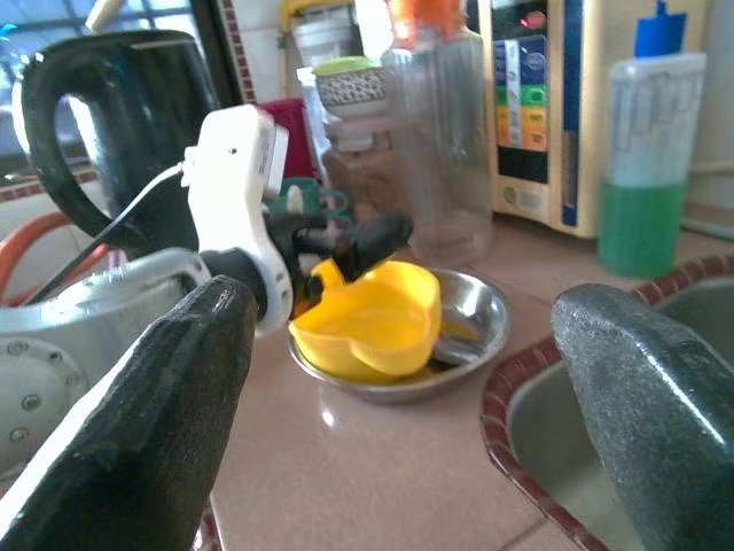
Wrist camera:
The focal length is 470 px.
please estimate depth for pixel (414,301)
Report lengths in mm. No need to be exact. Don't use digits.
three hundred twenty-nine millimetres
please estimate depth for pixel (373,380)
Report lengths in mm. No need to be exact. Don't use digits.
two hundred eighty-eight millimetres
please estimate depth for the silver dish at (463,346)
Report lengths in mm. No need to be exact. Don't use digits.
three hundred twenty millimetres
please estimate depth for pixel (271,404)
Report lengths in mm. No need to be exact. Don't use digits.
three hundred twenty-seven millimetres
please estimate depth for the yellow cup at (374,316)
Report lengths in mm. No need to be exact. Don't use digits.
three hundred thirty-eight millimetres
please estimate depth for pixel (626,356)
Report lengths in mm. No need to be exact. Don't use digits.
seventy-three millimetres
Give the depth of pixel (178,134) relative to the camera. Report lengths in mm. No need to be exact. Don't use digits.
four hundred sixty-nine millimetres
How far away from the viewer does pixel (569,311) sit in mm? No need to be exact. Don't use digits.
ninety-two millimetres
